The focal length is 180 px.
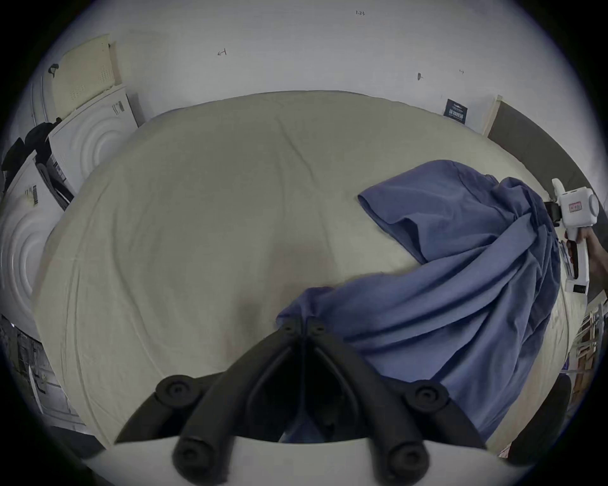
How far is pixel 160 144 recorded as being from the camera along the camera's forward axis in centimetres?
31.3

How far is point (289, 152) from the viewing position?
0.23 m

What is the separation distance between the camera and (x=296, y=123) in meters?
0.31

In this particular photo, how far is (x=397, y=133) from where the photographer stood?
310mm

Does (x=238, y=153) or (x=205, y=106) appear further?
(x=205, y=106)

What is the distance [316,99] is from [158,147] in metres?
0.50

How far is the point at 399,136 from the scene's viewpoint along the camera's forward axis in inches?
11.85

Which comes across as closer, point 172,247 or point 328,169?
point 172,247

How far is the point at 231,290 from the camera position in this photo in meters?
0.13

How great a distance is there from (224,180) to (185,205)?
0.06 metres

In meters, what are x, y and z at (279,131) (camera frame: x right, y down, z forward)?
(-0.046, -0.205, 0.283)

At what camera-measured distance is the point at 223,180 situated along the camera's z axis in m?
0.20

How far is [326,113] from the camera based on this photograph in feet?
1.20

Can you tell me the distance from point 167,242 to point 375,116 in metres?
0.53

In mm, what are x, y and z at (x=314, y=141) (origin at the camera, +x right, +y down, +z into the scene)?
(17, -161, 255)

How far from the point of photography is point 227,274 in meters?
0.13

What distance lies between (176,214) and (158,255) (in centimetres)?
5.3

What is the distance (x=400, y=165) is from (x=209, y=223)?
0.26 m

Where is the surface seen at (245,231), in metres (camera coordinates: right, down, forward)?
(-0.052, -0.011, 0.156)

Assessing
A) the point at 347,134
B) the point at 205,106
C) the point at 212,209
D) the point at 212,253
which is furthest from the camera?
the point at 205,106

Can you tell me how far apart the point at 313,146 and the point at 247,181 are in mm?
118

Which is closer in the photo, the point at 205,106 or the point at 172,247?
the point at 172,247

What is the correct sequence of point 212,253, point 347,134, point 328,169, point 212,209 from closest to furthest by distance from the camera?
point 212,253, point 212,209, point 328,169, point 347,134
